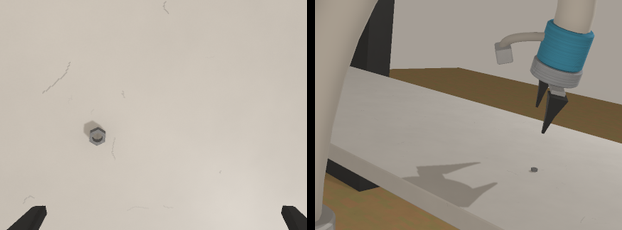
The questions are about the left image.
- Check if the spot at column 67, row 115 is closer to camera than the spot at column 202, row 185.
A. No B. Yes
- B
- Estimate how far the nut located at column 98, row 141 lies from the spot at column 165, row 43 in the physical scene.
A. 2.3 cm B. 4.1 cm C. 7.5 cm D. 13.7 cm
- C
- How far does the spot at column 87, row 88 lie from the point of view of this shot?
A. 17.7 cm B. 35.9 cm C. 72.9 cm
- A
